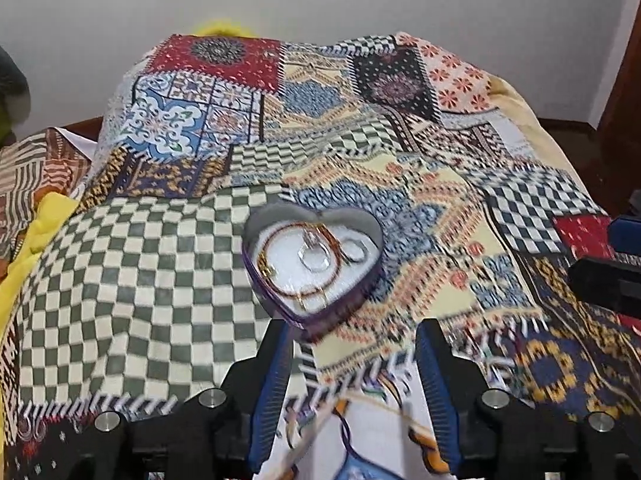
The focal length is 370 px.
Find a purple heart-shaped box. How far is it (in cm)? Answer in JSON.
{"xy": [313, 325], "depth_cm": 22.3}
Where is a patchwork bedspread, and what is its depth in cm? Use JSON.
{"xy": [139, 309], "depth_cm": 21.8}
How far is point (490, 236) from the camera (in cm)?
27.8
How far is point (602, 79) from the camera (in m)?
1.660
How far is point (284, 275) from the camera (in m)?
0.239
